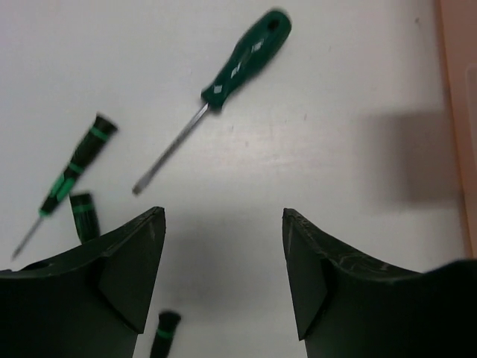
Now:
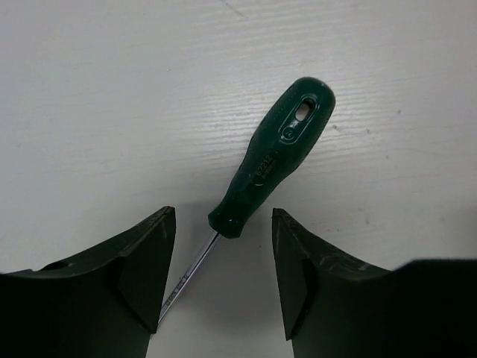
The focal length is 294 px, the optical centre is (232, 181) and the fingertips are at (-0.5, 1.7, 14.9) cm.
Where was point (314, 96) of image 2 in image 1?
[279, 17]
